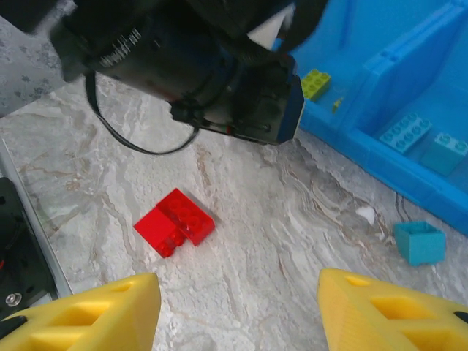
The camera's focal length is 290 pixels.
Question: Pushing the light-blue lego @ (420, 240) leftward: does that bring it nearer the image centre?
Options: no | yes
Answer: yes

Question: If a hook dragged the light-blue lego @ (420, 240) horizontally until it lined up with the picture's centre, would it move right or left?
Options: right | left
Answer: left

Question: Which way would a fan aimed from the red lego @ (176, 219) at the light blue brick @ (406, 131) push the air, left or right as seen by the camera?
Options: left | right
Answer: right

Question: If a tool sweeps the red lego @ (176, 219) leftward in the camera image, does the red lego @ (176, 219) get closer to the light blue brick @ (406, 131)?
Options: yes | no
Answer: no

